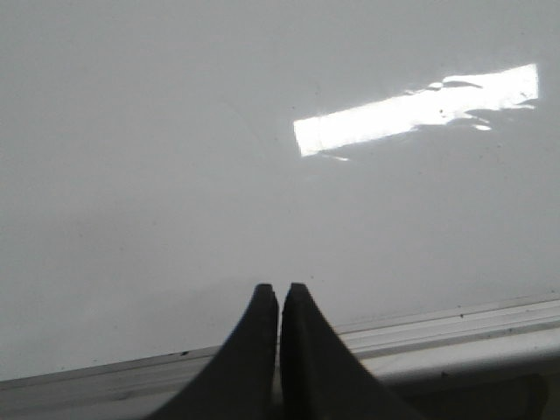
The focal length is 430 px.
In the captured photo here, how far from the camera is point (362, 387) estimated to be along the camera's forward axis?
0.228 feet

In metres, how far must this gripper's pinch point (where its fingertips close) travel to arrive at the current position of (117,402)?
0.111

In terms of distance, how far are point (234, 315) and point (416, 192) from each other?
0.103 m

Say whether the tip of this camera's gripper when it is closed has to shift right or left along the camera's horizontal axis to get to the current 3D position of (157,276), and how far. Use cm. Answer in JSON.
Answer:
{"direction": "left", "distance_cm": 5.6}

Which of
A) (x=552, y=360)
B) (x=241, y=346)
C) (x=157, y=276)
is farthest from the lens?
(x=157, y=276)

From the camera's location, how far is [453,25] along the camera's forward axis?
0.726 feet

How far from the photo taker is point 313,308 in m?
0.097

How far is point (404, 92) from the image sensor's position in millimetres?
216

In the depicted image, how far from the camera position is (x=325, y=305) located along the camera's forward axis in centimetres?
19.6

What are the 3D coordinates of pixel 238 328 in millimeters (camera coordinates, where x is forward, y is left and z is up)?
(86, 8, -27)

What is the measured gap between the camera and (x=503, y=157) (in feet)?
0.677

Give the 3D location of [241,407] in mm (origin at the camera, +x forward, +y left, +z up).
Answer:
(63, 6, -31)

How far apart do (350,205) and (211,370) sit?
14.0 cm

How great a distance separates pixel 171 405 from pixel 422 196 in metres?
0.166

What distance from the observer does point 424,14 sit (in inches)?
8.76

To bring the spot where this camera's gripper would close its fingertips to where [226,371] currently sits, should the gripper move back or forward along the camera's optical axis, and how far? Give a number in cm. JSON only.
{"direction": "back", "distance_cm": 4.4}

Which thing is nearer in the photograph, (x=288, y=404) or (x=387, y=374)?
(x=288, y=404)

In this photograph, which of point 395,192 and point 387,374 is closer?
point 387,374

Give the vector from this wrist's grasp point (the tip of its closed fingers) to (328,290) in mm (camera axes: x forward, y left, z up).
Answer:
(81, -22, -12)

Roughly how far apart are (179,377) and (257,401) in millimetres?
136

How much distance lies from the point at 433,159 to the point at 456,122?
0.022 meters

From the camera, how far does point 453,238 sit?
199mm

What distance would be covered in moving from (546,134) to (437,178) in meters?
0.057

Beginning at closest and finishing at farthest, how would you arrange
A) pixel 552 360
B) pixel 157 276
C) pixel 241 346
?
1. pixel 241 346
2. pixel 552 360
3. pixel 157 276

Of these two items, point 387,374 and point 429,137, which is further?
point 429,137

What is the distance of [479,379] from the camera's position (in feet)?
0.560

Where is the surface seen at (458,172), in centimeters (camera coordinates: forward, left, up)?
(20.6, -8.5, 0.9)
